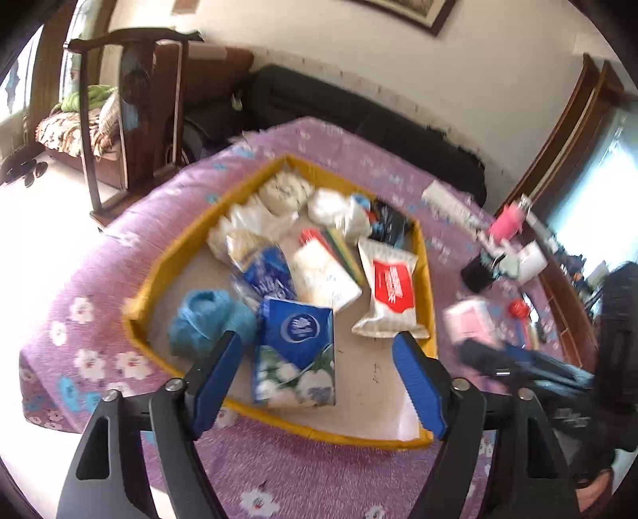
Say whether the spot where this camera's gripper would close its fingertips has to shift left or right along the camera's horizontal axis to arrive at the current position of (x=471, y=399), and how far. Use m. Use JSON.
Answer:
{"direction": "right", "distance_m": 0.051}

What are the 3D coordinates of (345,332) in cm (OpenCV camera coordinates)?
(2.6, 5.9, 22.0)

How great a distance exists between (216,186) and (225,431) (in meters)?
0.27

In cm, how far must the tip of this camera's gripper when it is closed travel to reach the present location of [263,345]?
4.0

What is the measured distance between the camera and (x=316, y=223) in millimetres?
307

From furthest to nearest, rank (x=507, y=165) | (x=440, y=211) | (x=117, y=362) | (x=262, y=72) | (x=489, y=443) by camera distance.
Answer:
(x=507, y=165) > (x=262, y=72) > (x=440, y=211) > (x=489, y=443) > (x=117, y=362)

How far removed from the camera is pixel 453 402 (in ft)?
0.21

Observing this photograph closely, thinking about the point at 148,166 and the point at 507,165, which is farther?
the point at 507,165

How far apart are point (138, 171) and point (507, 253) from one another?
1.10m

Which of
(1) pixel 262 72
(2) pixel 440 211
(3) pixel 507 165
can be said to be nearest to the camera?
(2) pixel 440 211

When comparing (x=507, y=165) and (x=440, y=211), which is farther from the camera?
(x=507, y=165)

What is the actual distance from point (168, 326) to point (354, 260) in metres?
0.20

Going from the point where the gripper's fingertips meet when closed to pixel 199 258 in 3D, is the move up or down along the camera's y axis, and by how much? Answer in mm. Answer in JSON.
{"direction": "up", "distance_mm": 43}

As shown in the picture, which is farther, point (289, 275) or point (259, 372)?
point (289, 275)

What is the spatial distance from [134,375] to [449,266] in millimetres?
457

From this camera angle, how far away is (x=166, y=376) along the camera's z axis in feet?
0.43

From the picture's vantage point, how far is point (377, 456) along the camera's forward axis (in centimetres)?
14.5

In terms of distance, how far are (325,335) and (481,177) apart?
1868 millimetres

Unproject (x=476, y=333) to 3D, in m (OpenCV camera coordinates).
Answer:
(0.105, 0.043, 0.134)

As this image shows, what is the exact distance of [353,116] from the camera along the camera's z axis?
1.35 m

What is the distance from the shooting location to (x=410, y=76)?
4.075 feet

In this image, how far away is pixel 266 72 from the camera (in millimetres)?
1233

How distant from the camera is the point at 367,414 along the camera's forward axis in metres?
0.17

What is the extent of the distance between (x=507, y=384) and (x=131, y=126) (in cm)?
87.5

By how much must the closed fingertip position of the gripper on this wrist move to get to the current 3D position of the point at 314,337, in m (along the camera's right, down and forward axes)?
(-0.002, 0.012, 0.030)

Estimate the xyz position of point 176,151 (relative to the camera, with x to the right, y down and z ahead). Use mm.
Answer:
(-515, -427, 712)

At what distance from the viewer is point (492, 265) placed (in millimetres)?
358
